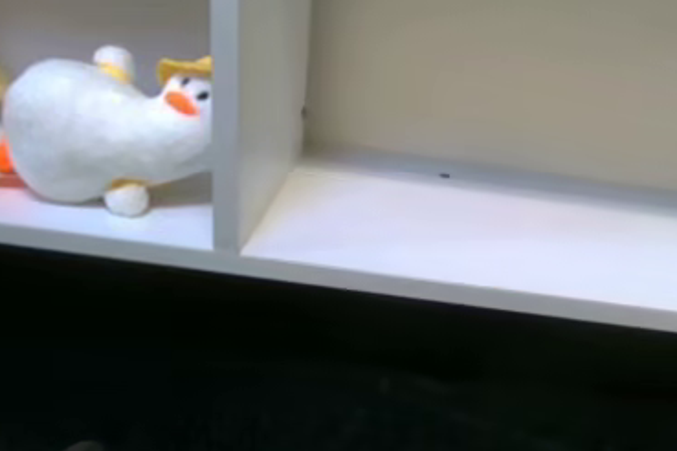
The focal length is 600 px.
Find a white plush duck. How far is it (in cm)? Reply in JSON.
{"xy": [105, 142], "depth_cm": 30.6}
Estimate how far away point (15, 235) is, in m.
0.304
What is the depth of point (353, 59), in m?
0.452
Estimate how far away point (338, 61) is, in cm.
45.3
